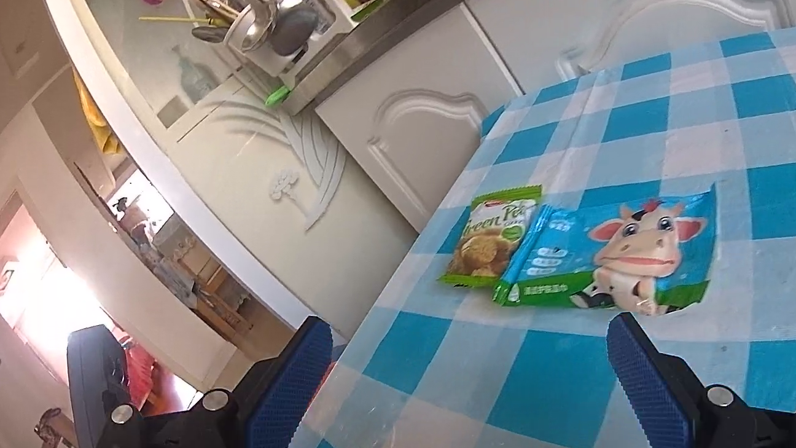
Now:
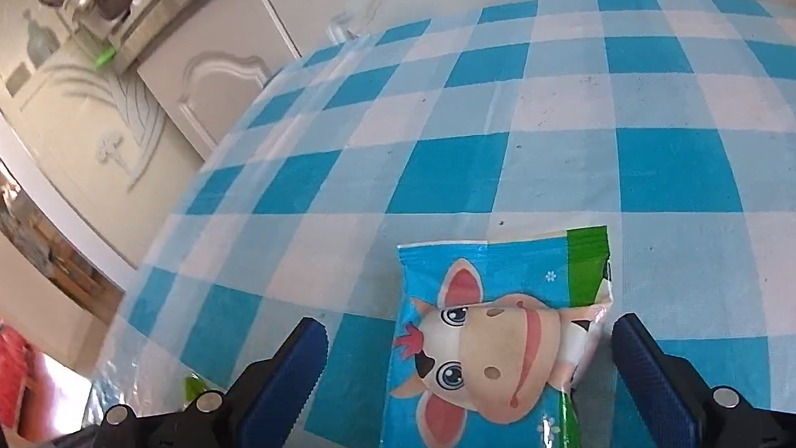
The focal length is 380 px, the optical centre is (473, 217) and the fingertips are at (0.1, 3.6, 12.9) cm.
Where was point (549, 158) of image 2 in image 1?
out of view
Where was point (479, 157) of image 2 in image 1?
out of view
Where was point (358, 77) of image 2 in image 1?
[627, 109]
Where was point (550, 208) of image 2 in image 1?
out of view
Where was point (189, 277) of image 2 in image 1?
[480, 324]
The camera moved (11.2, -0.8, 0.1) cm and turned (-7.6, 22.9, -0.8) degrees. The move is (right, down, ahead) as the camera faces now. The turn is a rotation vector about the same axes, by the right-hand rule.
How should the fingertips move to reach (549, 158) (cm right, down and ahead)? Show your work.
Same point in image 1: out of view, so can't triangulate
Depth by eye ≈ 18.1 cm
Right of the camera = (x - centre x) × depth / focal length = (549 - 473) × 18.1 / 380 = 3.6 cm
Down from the camera = (y - centre y) × depth / focal length = (158 - 217) × 18.1 / 380 = -2.8 cm
From the fingertips = (right, down, depth) - fingertips = (3.6, -2.8, 18.1) - (0.1, 3.6, 12.9) = (3.5, -6.4, 5.2) cm
Is that point where the fingertips would close? no
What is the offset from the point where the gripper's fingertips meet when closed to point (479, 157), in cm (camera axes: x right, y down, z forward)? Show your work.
Same point in image 1: out of view, so can't triangulate
Depth by eye ≈ 19.5 cm
Right of the camera = (x - centre x) × depth / focal length = (479 - 473) × 19.5 / 380 = 0.3 cm
Down from the camera = (y - centre y) × depth / focal length = (157 - 217) × 19.5 / 380 = -3.1 cm
From the fingertips = (right, down, depth) - fingertips = (0.3, -3.1, 19.5) - (0.1, 3.6, 12.9) = (0.2, -6.7, 6.6) cm
Is that point where the fingertips would close? no
